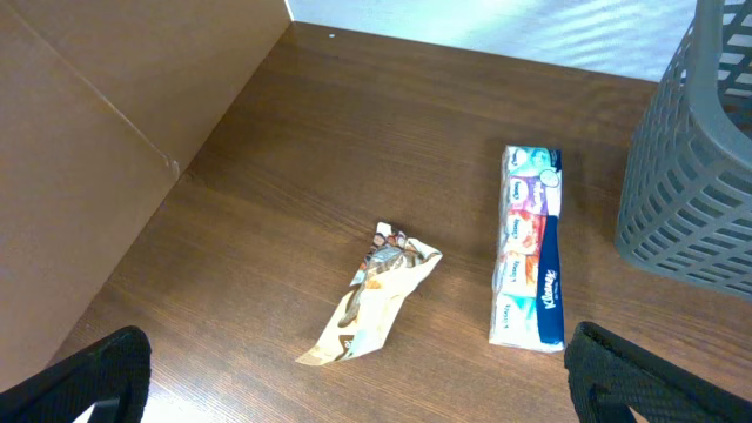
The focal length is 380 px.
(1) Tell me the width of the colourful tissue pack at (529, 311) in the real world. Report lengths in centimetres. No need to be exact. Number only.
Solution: 7
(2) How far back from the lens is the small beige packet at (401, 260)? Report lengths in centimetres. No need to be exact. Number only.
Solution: 48
